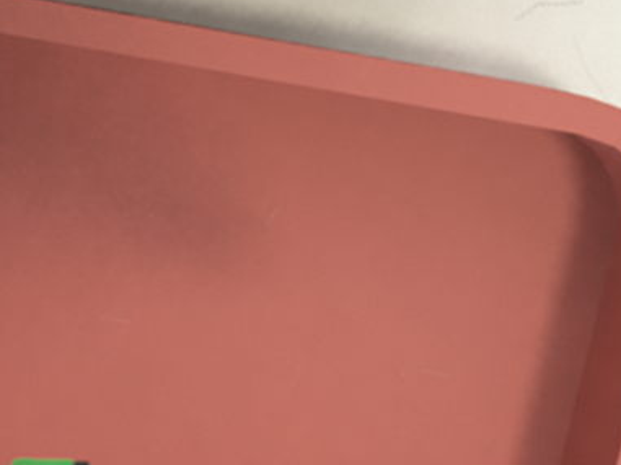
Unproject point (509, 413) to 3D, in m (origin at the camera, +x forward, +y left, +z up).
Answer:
(0.250, -0.049, -0.045)

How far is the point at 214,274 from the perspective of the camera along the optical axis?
9.41 inches

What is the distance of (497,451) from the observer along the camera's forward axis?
25.1cm

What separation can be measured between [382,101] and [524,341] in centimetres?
6.8

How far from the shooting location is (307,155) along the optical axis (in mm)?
234

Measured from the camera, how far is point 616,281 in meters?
0.24

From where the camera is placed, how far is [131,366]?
0.797 feet

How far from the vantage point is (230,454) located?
0.25 m

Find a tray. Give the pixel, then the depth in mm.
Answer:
[220, 327], 242 mm

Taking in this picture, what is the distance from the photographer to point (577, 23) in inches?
9.19

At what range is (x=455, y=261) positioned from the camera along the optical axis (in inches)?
9.48

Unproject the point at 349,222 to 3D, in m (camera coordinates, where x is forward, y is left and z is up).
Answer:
(0.238, -0.009, 0.002)
